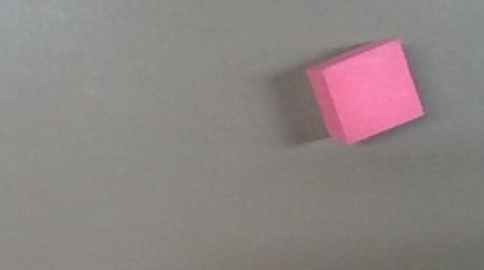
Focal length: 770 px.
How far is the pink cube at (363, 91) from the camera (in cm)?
53.7
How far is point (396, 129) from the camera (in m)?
0.619
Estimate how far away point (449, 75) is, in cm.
61.1
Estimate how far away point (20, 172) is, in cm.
63.2
